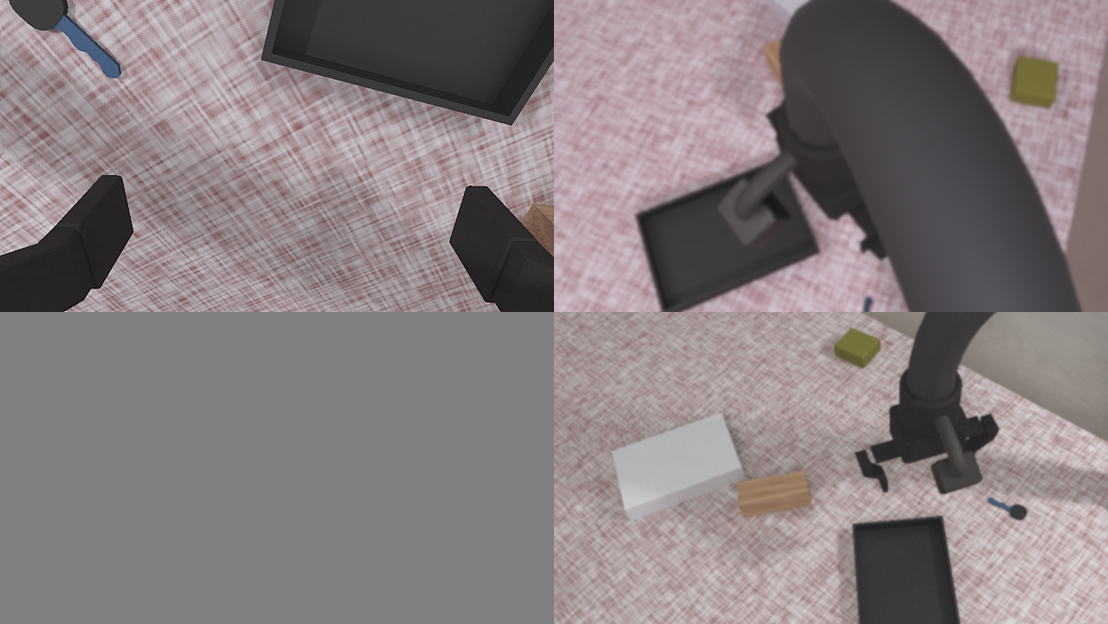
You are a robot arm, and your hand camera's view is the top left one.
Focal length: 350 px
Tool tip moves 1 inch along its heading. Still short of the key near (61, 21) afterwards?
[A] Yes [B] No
[A] Yes

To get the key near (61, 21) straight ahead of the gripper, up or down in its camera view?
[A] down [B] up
[B] up

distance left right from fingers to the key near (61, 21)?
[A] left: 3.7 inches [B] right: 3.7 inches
[A] left: 3.7 inches

